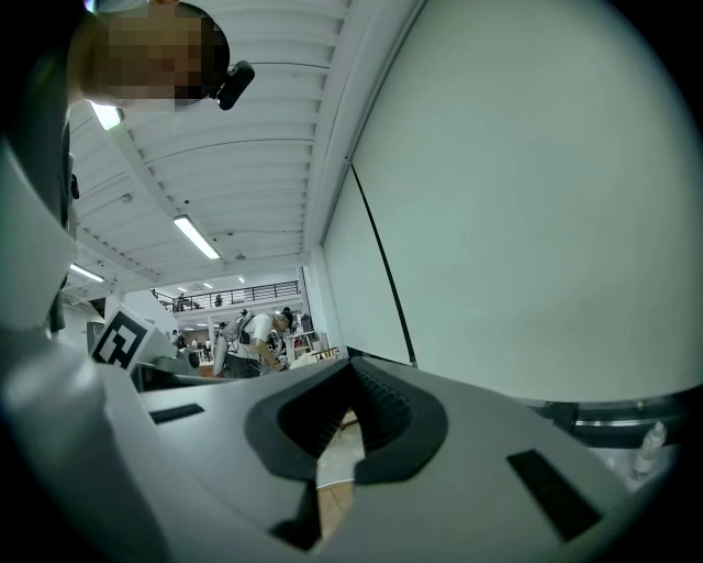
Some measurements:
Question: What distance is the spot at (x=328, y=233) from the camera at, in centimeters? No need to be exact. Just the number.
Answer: 259

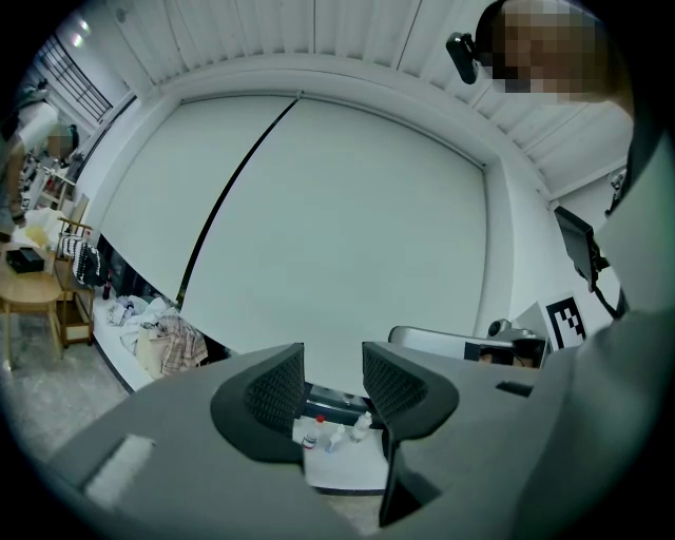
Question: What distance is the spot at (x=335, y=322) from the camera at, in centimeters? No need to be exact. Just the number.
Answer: 75

